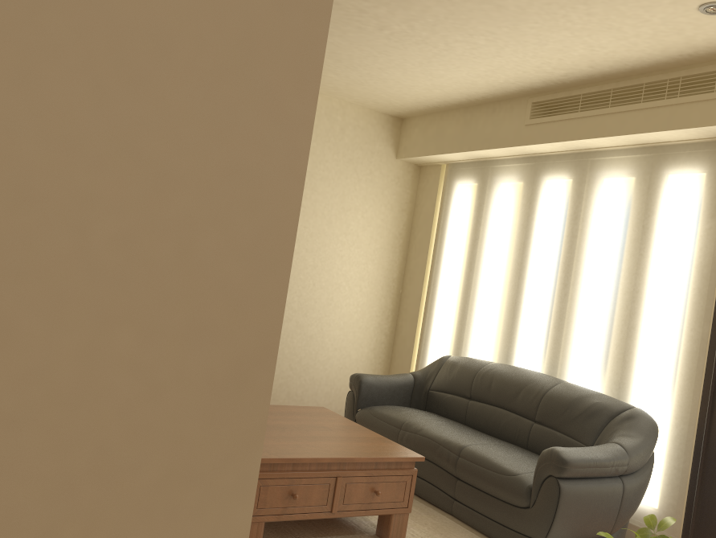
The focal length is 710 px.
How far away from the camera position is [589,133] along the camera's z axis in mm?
4915

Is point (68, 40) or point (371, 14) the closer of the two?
point (68, 40)

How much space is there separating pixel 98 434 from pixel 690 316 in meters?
4.47

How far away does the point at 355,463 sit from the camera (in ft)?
12.3

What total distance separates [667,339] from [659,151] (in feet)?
4.15

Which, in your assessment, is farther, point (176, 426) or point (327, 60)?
point (327, 60)

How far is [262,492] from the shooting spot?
3.47m

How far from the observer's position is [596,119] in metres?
4.88

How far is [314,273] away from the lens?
6.60 meters

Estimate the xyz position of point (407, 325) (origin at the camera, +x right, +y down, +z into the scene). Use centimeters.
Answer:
(49, 55, 694)

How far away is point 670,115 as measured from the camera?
438cm

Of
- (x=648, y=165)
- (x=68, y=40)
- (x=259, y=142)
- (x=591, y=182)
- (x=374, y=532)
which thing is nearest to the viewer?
(x=68, y=40)

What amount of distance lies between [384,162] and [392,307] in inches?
56.4

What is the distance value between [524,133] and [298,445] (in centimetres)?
306

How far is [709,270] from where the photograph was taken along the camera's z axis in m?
4.32

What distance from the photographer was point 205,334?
0.57m

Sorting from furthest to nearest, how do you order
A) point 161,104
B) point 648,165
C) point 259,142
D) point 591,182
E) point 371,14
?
point 591,182 → point 648,165 → point 371,14 → point 259,142 → point 161,104

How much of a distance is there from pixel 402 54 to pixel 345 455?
281 cm

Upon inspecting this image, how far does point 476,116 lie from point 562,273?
1578 millimetres

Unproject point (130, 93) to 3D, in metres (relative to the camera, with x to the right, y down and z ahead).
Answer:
(-0.17, -0.13, 0.52)

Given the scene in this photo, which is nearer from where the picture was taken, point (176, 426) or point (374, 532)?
point (176, 426)

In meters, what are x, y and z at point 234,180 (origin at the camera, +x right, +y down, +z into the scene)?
(-0.10, -0.07, 0.57)

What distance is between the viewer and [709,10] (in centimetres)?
352
